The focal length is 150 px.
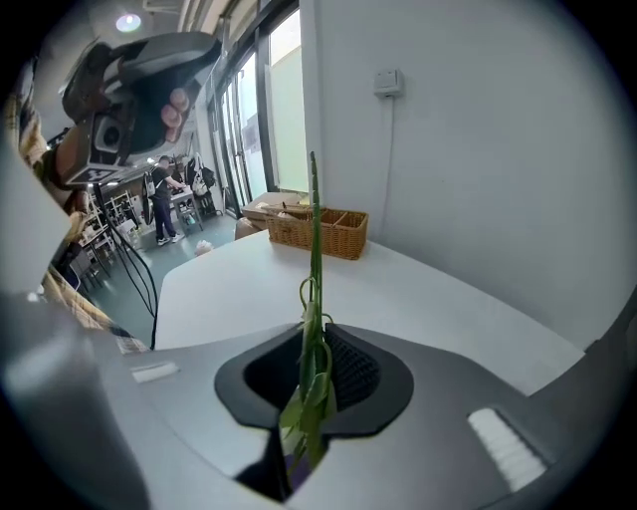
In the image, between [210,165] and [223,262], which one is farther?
[210,165]

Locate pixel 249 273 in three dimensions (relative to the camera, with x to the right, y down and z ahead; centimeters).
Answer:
(-17.9, 6.1, 36.5)

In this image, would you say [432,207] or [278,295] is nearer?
[278,295]

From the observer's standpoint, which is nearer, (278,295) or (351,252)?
(278,295)

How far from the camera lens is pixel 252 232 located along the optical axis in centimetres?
74.8

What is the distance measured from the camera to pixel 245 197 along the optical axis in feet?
7.241

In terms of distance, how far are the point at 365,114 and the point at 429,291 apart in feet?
1.834

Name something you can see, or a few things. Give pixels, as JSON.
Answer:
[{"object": "stem", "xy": [314, 233]}]

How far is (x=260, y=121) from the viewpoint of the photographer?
1.152m

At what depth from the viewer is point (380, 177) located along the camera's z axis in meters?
0.462

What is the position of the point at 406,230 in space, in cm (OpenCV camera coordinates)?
(30.3, -6.6, 47.4)

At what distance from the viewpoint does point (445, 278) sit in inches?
11.78

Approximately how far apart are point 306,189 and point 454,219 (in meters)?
1.150

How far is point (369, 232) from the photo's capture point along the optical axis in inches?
22.97

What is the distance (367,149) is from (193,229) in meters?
3.706

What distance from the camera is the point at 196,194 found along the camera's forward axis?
9.011ft

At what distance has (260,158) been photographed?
1512 millimetres

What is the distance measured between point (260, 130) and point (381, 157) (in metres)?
1.415
